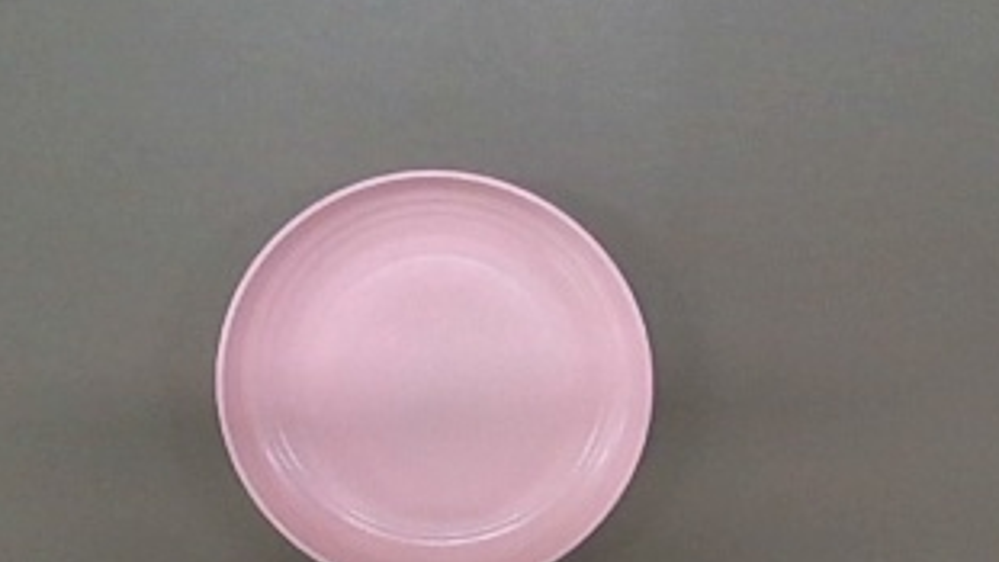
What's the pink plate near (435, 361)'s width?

roughly 19.7 cm

